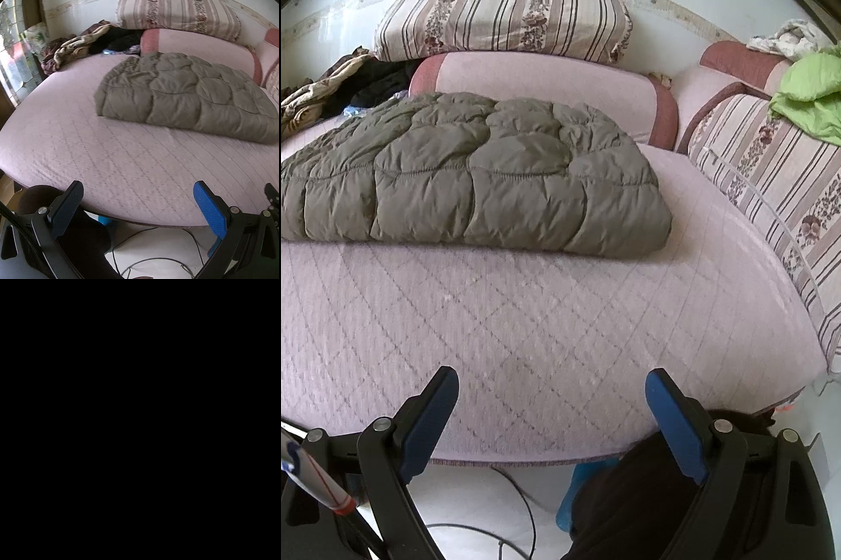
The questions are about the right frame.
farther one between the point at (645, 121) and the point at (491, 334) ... point at (645, 121)
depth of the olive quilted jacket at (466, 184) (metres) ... 0.20
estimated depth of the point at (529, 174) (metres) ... 0.22
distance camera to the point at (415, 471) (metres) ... 0.06
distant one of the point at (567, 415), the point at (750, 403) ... point at (750, 403)
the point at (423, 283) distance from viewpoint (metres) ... 0.21
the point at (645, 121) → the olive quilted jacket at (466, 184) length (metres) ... 0.68
